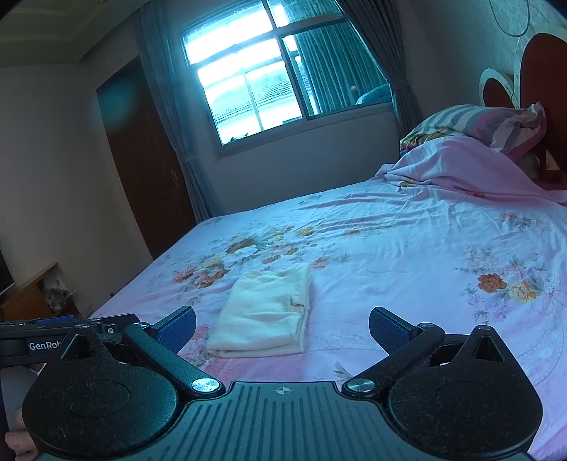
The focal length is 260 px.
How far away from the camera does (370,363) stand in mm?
349

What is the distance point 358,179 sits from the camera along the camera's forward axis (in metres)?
2.066

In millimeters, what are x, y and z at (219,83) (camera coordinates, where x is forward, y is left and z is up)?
(2119, 610, 1530)

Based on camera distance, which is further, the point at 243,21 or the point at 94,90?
the point at 94,90

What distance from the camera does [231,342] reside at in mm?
448

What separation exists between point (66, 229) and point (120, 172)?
0.953 metres

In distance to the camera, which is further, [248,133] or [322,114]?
[248,133]

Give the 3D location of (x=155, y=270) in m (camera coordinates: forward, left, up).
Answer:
(1.096, 0.580, -0.114)

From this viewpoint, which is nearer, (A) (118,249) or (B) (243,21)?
(B) (243,21)

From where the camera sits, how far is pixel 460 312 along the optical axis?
0.362 m

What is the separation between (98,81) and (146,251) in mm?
2256

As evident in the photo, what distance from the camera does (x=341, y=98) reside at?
6.694 feet

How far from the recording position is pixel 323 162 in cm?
208.4

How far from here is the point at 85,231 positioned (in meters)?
2.155

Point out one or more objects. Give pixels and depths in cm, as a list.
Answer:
- cloth (266,310): 52.7 cm

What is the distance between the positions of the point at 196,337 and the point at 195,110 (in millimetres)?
2256

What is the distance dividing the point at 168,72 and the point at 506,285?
105.56 inches

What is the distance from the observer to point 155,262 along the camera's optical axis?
47.32 inches
